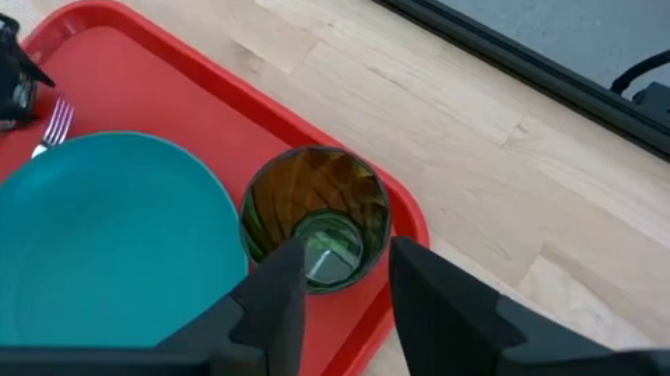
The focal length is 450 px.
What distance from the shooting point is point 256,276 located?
83 mm

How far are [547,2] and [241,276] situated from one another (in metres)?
1.414

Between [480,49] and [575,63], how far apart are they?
109.0 centimetres

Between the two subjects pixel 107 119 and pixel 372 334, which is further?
pixel 107 119

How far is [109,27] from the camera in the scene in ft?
1.511

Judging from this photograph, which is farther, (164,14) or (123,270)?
(164,14)

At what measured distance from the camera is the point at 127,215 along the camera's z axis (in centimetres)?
38.8

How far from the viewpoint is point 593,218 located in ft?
1.209

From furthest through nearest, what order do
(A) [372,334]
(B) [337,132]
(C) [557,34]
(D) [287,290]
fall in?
(C) [557,34]
(B) [337,132]
(A) [372,334]
(D) [287,290]

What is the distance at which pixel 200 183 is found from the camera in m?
0.371

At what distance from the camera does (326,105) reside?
42.0 cm

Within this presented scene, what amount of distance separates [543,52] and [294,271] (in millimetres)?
1457

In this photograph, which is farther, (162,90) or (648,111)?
(162,90)

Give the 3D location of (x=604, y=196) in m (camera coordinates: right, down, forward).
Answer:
(0.212, 0.006, 0.373)

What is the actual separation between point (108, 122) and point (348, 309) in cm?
29.1

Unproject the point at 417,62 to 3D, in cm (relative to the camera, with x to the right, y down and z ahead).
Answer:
(7.6, -11.7, 42.6)

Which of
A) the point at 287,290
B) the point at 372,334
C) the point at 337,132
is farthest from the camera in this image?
the point at 337,132

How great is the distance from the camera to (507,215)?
375 millimetres

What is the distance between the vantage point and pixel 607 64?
4.322 feet

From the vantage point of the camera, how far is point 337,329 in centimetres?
35.4

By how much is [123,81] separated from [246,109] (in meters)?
0.139

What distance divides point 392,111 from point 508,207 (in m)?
0.128

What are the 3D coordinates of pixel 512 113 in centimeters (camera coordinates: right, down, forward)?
(15.3, -6.4, 40.2)
